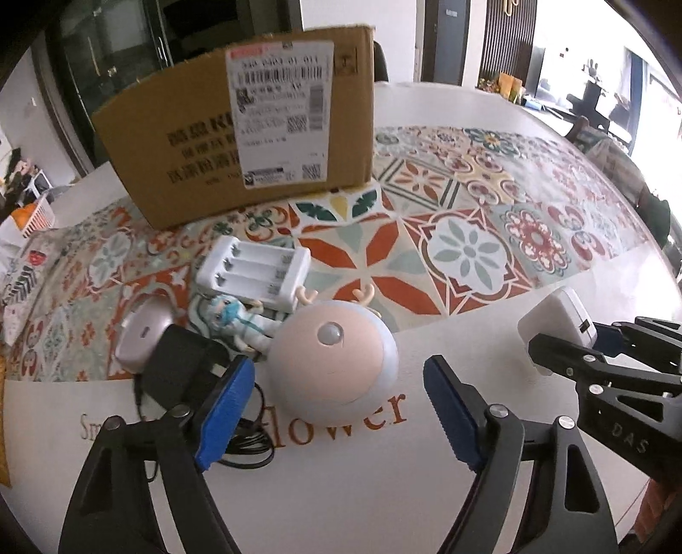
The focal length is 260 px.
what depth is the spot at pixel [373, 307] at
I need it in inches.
Roughly 6.8 inches.

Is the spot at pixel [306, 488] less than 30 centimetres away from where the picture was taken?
Yes.

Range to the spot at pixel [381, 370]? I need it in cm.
About 12.4 centimetres.

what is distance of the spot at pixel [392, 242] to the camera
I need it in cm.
Maybe 20.3 centimetres.

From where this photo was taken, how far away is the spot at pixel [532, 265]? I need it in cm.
18.5 centimetres or so.

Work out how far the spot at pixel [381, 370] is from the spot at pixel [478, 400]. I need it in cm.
They're about 5.5 centimetres apart.

